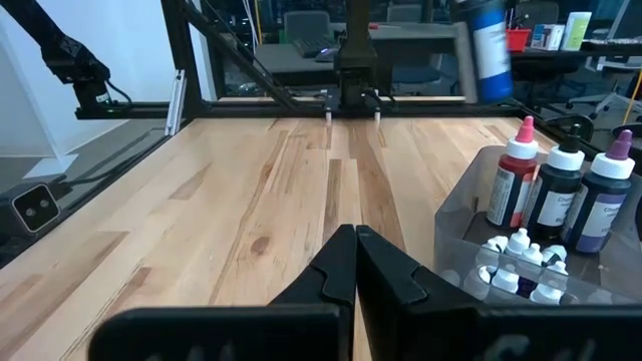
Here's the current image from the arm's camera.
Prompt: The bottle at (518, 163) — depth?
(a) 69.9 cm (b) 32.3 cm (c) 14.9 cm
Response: b

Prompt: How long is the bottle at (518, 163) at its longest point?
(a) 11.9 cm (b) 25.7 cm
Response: a

